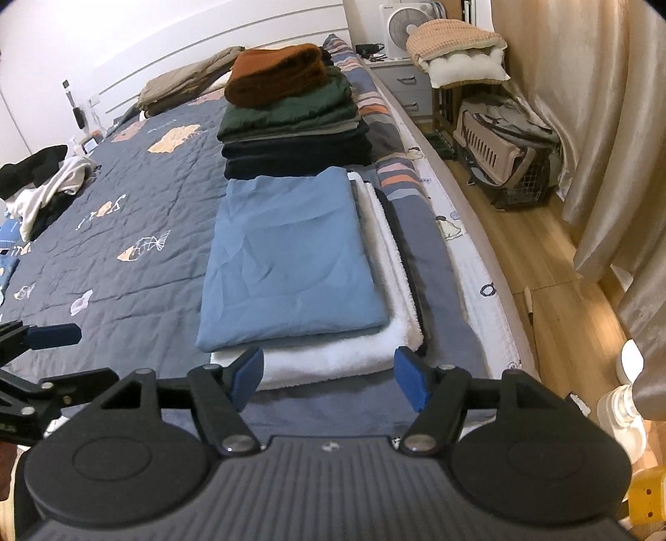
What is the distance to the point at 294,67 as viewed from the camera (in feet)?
1.466

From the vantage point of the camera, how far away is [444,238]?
440 millimetres

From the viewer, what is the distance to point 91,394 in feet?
0.434

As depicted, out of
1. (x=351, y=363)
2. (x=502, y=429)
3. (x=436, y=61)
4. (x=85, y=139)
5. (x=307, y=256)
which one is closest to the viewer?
(x=502, y=429)

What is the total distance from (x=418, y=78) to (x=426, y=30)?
370 mm

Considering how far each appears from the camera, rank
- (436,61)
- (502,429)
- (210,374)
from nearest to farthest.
(502,429)
(210,374)
(436,61)

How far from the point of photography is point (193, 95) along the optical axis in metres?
1.325

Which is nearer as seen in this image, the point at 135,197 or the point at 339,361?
the point at 339,361

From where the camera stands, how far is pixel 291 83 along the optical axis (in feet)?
1.532

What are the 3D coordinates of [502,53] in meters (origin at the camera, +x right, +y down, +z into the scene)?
(0.739, -0.971, 0.904)

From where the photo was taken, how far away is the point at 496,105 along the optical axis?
100.6 cm

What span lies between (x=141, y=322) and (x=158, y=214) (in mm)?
293

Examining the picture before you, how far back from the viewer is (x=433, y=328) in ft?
1.044

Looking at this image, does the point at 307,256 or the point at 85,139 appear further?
the point at 85,139

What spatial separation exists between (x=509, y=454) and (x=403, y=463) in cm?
2.2

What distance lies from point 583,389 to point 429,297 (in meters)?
0.679

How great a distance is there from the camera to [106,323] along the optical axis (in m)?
0.415

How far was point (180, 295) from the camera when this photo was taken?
0.419 meters

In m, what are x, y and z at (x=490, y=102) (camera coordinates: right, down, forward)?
(0.680, -0.754, 1.033)

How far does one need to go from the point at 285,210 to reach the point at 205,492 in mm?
359

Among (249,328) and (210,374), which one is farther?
(249,328)

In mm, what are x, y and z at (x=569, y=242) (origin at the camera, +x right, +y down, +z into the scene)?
(899, -141, 902)

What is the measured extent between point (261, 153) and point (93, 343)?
44.1 cm
